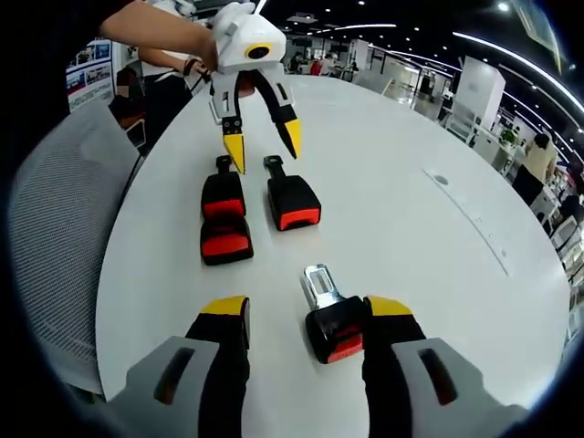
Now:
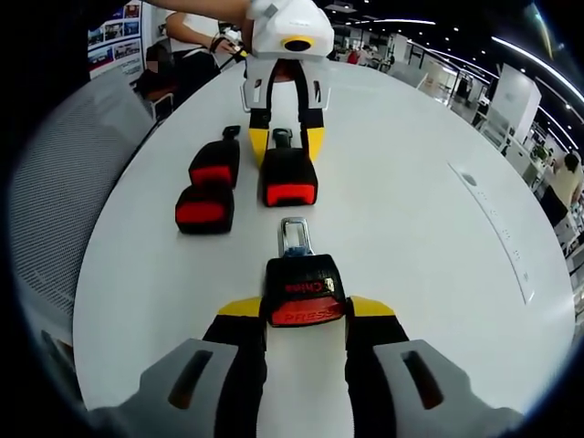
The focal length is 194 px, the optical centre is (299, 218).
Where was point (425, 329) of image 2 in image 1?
[424, 308]
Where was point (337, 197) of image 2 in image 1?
[334, 215]
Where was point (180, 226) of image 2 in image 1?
[205, 259]
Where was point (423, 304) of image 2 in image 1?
[419, 289]
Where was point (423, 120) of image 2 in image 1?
[393, 128]
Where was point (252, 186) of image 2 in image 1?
[258, 211]
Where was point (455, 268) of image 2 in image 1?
[439, 258]
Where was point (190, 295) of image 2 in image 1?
hidden
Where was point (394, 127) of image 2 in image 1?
[368, 140]
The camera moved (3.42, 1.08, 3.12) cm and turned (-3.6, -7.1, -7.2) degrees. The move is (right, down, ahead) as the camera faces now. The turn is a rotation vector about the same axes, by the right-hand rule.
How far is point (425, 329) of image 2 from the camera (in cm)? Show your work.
Match in image 1: (424, 308)
Lens distortion: too large to triangulate
Depth by eye ≈ 11.7 cm
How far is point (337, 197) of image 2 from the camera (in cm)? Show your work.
Match in image 1: (334, 215)
Lens distortion: small
With the camera's turn undone = (334, 215) rotated by (3.6, 7.1, 7.2) degrees = (360, 209)
Shift in x = 360 - 337 = 23 px
Pixels from centre = 360 - 299 = 61 px
Depth = (focal length * move right - pixels from centre * move ahead) / shift = (194 * 3.42 - 61 * 3.12) / 23 = (663.48 - 190.32) / 23 = 473.16 / 23 = 20.6 cm
